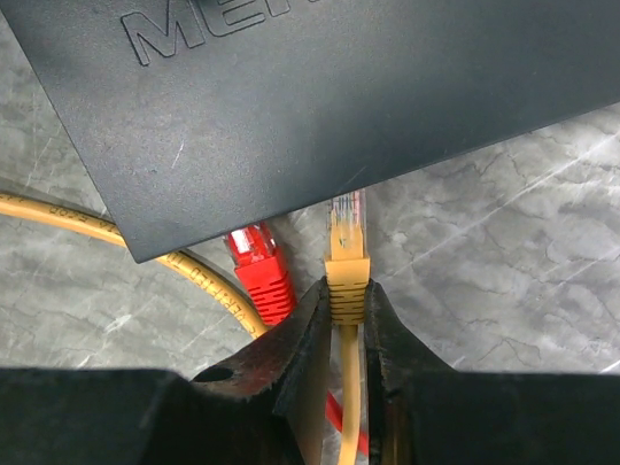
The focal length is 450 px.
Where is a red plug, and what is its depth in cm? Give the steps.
Position in the image: (261, 270)
Edge pixels: (243, 284), (284, 260)
Size in pixels = sqrt((284 - 243)^2 + (284 - 260)^2) = 48 px
Actual size ≈ 1.4 cm
Depth = focal length * actual size / size in pixels = 450 * 1.4 / 48 = 13.1 cm
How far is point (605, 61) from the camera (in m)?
0.11
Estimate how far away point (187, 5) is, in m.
0.10
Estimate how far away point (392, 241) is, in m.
0.15
